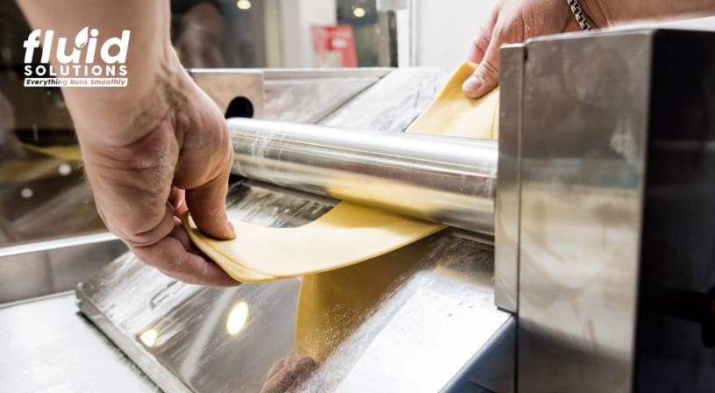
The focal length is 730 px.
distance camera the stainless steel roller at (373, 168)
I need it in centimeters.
69 centimeters.
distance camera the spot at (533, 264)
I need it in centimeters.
50 centimeters.
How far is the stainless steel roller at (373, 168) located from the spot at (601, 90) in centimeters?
27 centimeters.
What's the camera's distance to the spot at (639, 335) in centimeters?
46 centimeters.
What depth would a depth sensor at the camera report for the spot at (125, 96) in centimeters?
51 centimeters.
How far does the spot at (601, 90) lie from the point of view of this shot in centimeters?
46 centimeters.
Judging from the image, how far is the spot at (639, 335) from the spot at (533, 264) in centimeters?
8 centimeters.
